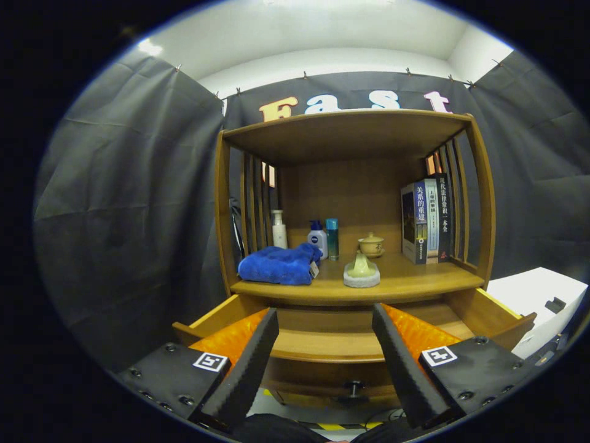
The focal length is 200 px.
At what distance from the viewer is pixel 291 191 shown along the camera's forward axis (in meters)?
0.721

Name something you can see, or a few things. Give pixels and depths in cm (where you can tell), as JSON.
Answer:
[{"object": "dark knob", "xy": [353, 387]}, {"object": "white pump bottle", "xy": [279, 229], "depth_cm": 63.5}, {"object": "lidded cup", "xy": [370, 244], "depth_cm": 56.0}, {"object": "white box", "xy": [539, 301]}, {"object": "countertop", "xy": [416, 279], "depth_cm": 33.9}, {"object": "folded blue towel", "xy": [278, 265], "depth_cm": 40.5}]

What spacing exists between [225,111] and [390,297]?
188.1 centimetres

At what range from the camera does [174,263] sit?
2.750ft

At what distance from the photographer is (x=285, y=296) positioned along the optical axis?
35.8 cm

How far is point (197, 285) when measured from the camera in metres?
0.962

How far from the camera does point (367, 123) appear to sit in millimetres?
363

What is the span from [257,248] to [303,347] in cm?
32.0

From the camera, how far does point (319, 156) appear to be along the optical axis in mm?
608

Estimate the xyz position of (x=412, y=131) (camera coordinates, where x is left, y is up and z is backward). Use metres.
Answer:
(-0.266, 0.250, -0.369)

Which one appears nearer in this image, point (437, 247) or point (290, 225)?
point (437, 247)

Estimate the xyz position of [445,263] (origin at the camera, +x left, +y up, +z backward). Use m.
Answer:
(-0.384, -0.121, -0.403)

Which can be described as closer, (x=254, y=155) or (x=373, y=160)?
(x=254, y=155)

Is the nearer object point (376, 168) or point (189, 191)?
point (376, 168)

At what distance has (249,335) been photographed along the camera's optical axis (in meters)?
0.101

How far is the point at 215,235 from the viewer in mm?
1162

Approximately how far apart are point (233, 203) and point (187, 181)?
0.357 m

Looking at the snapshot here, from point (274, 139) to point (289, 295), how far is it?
403 millimetres
